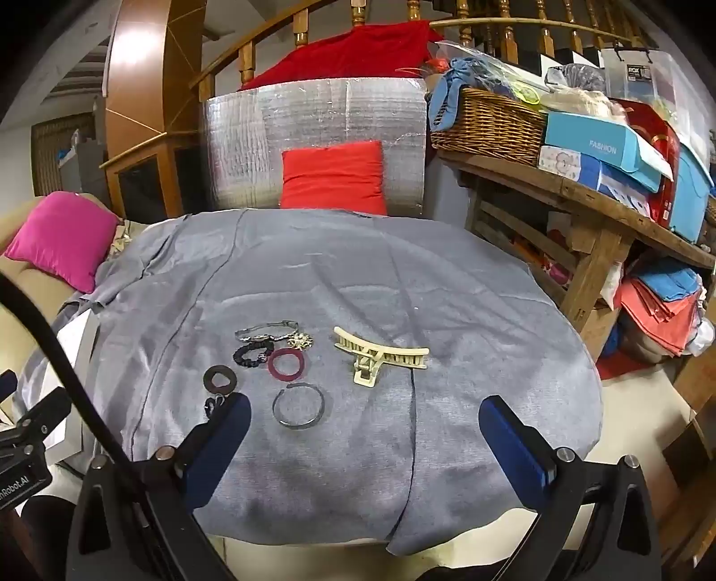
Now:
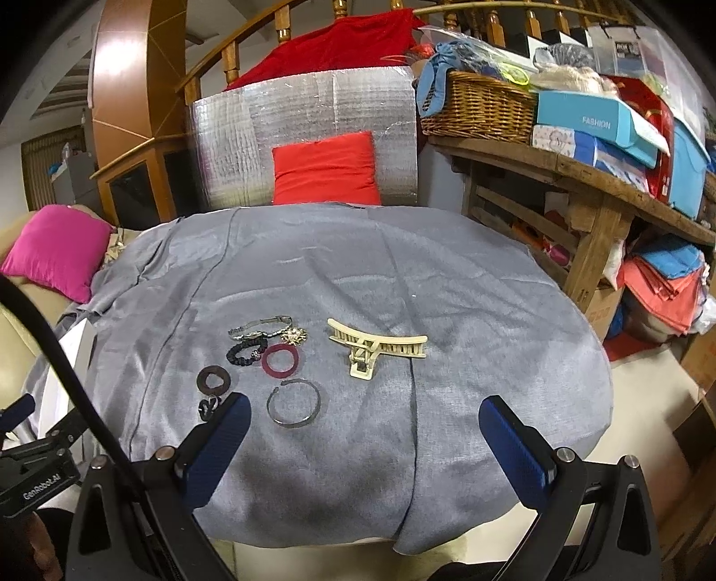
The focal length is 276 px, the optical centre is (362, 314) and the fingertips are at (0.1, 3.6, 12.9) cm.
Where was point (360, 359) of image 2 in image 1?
[364, 367]
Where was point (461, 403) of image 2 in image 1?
[457, 413]
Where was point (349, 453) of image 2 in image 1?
[350, 456]
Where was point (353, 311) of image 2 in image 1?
[358, 320]
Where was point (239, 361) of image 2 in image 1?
[245, 362]
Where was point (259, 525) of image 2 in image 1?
[259, 522]
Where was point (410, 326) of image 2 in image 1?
[412, 338]
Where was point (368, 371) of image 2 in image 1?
[371, 378]
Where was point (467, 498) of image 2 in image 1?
[459, 503]
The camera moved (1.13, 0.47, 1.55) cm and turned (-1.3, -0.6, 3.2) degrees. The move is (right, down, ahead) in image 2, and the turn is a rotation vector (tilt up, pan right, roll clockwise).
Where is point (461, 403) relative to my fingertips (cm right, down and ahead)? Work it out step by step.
Match in image 1: (457, 413)
Lens distortion: small
With the camera's turn undone = (457, 413) rotated by (1.3, 0.6, -3.2) degrees = (465, 401)
Parallax in x = 465 - 461 = 4 px, too small to triangulate
Estimated depth ≈ 27.0 cm
Right of the camera ≈ 10.5 cm
Down from the camera ≈ 9.5 cm
Offset = (right, down, depth) - fingertips = (10.5, 9.5, 27.0) - (0.1, 3.6, 12.9) = (10.4, 5.9, 14.1) cm
If I closed now, would that point be between the fingertips? no
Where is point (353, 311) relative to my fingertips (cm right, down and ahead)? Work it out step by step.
Match in image 1: (358, 320)
Lens distortion: small
With the camera's turn undone = (358, 320) rotated by (1.3, 0.6, -3.2) degrees = (361, 314)
Parallax in x = 361 - 353 = 8 px, too small to triangulate
Estimated depth ≈ 39.5 cm
Right of the camera = (x - centre x) × depth / focal length = (353 - 362) × 39.5 / 276 = -1.3 cm
Down from the camera = (y - centre y) × depth / focal length = (311 - 314) × 39.5 / 276 = -0.4 cm
Offset = (right, down, depth) - fingertips = (-1.3, -0.4, 39.5) - (0.1, 3.6, 12.9) = (-1.4, -4.0, 26.6) cm
If I closed now, would that point be between the fingertips? no
